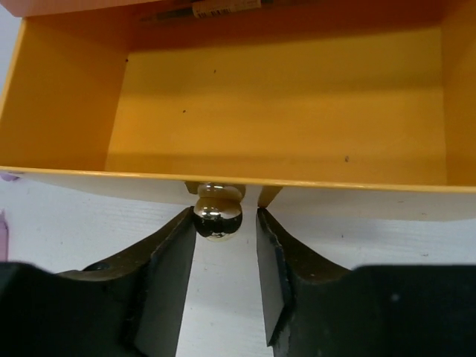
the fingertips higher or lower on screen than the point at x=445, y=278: Higher.
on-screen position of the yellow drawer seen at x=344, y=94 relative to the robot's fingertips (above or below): Above.
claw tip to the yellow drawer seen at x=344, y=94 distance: 10 cm.
